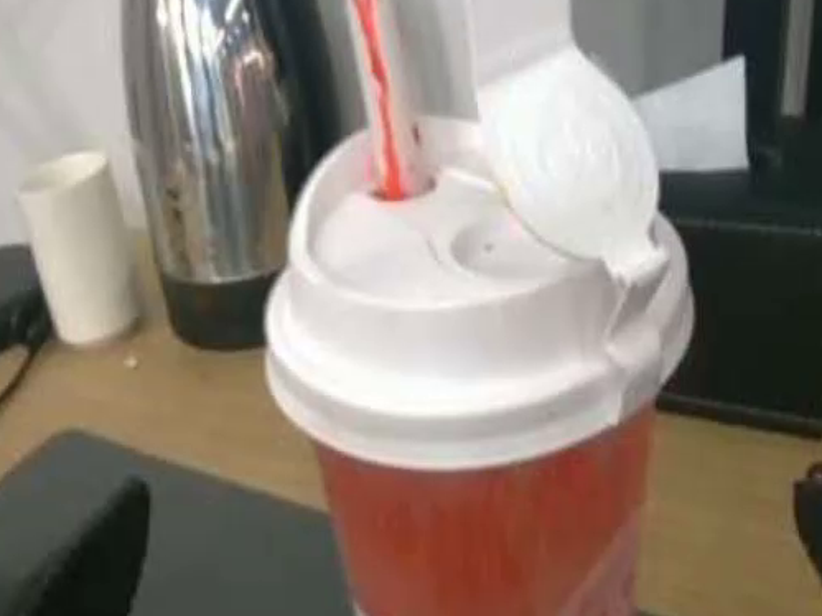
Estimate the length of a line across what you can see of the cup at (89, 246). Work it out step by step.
Physical size ~ 6.9 cm
Edge pixels: (34, 263), (130, 234)
Apparent size = sqrt((130 - 34)**2 + (263 - 234)**2) = 100 px
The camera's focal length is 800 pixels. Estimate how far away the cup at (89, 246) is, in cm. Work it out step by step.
Distance = focal length * physical size / apparent size = 800 * 6.9 / 100 = 55.2 cm
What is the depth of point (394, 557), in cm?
16.0
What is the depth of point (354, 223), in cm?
17.0
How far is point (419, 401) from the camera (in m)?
0.139
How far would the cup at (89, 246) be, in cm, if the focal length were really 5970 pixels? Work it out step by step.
Distance = focal length * physical size / apparent size = 5970 * 6.9 / 100 = 411.9 cm
